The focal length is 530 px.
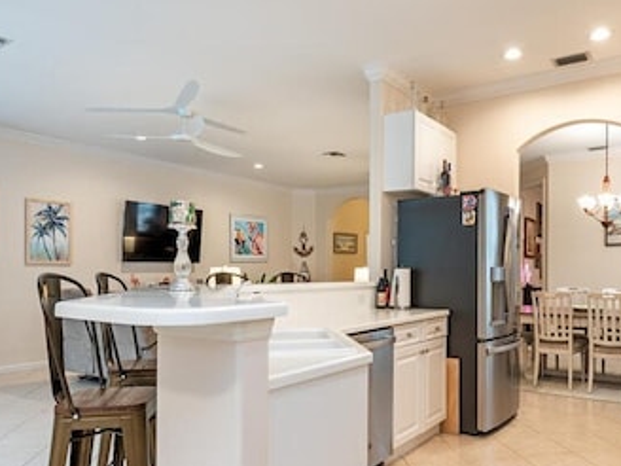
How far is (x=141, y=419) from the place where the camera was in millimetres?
1565

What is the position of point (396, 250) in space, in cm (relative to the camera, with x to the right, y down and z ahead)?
(69, 15, 407)

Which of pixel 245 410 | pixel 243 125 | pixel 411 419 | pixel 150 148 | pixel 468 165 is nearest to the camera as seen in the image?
pixel 245 410

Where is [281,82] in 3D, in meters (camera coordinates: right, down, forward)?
(-0.21, -1.25, 4.60)

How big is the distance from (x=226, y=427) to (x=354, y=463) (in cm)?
62

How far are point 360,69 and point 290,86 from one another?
737 millimetres

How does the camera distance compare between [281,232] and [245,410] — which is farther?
[281,232]

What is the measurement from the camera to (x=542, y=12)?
3.16 meters

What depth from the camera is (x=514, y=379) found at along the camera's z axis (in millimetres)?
3853

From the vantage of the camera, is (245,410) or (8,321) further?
(8,321)

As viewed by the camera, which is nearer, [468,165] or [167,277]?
[468,165]

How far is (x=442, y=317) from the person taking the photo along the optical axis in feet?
11.9

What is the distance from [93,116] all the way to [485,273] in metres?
4.27

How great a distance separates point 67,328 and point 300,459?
4217 millimetres

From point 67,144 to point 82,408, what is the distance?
581 centimetres

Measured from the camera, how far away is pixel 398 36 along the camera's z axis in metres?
3.61

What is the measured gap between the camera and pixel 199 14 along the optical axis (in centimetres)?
345

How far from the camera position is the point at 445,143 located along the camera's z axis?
4287 mm

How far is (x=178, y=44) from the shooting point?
3.92 m

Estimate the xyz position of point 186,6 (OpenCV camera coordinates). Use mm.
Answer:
(-711, -1338, 3362)

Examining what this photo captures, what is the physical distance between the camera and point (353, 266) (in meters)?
10.9

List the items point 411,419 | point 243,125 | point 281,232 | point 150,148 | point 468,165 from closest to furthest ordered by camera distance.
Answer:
point 411,419 < point 468,165 < point 243,125 < point 150,148 < point 281,232

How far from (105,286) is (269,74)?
2.34m
